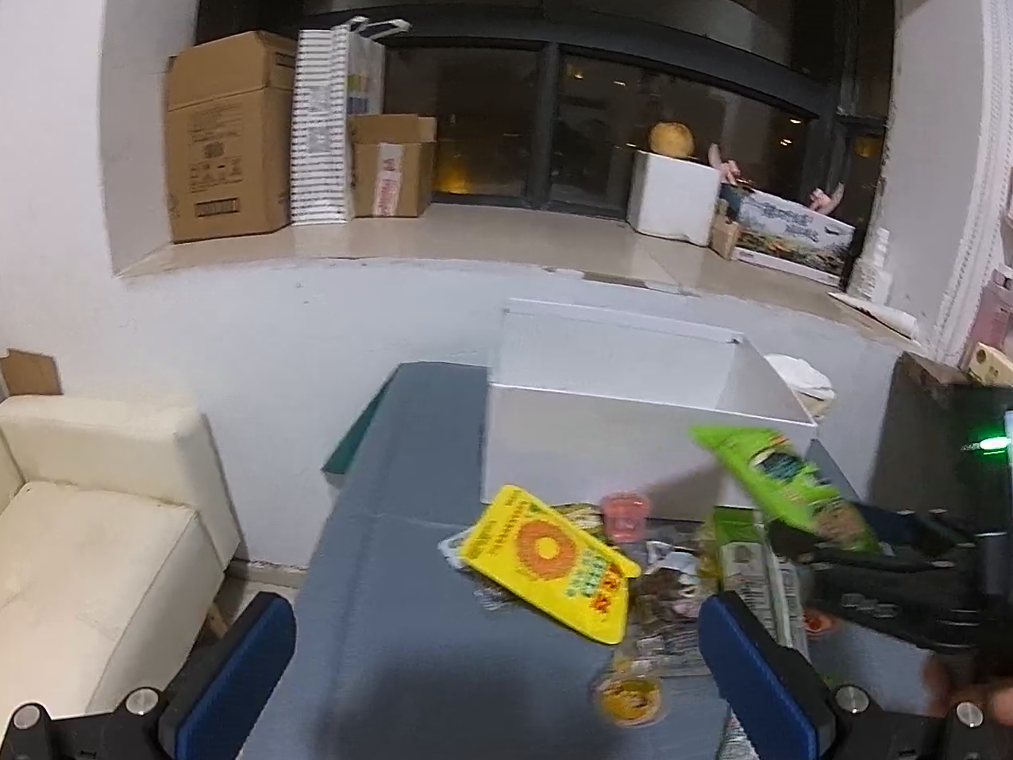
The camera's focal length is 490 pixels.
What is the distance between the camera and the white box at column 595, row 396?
35.9 cm
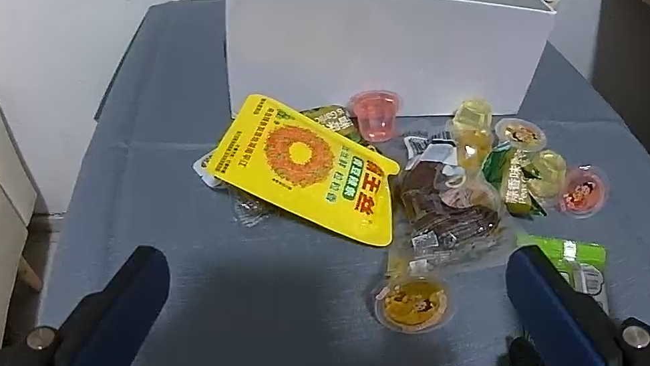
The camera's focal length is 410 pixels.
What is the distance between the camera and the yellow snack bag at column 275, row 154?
27.2 cm
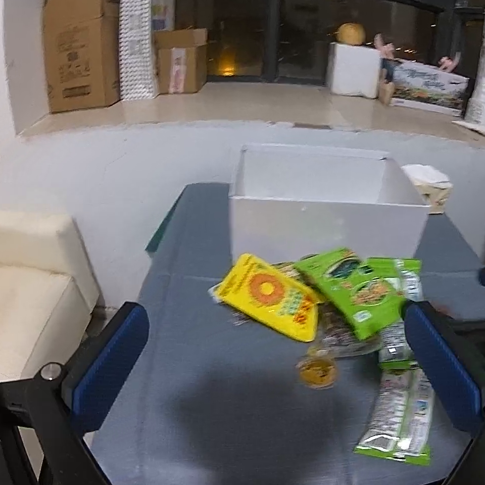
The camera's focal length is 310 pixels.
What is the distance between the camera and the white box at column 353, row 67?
94.9 cm
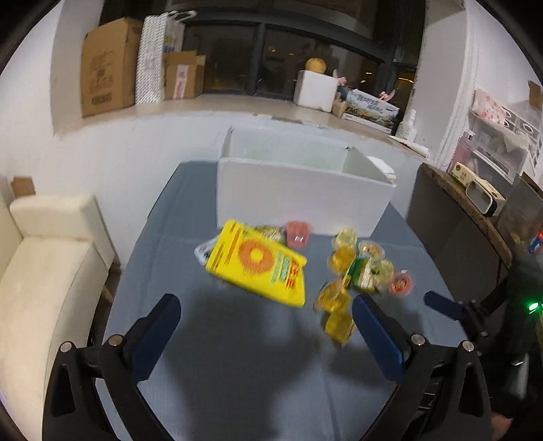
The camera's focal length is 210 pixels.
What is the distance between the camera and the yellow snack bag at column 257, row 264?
25.2 cm
